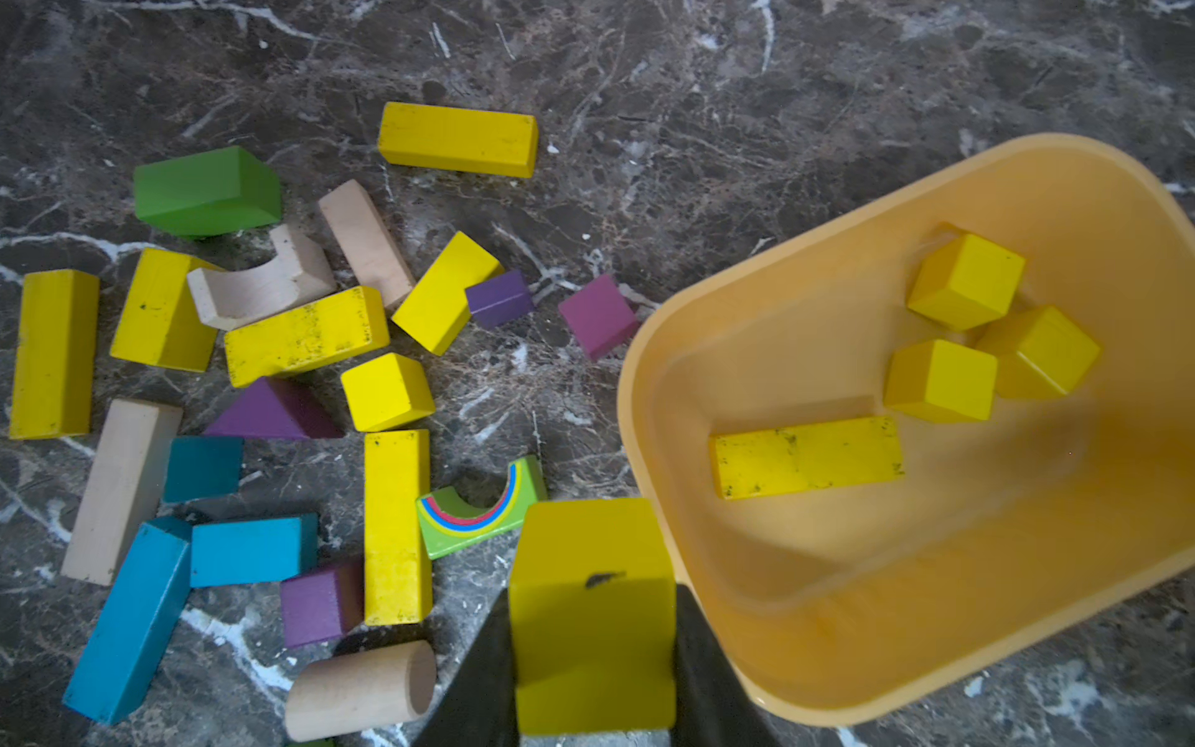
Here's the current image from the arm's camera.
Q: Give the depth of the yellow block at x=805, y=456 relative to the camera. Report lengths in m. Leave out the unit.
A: 0.21
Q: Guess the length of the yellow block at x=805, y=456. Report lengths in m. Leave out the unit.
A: 0.09
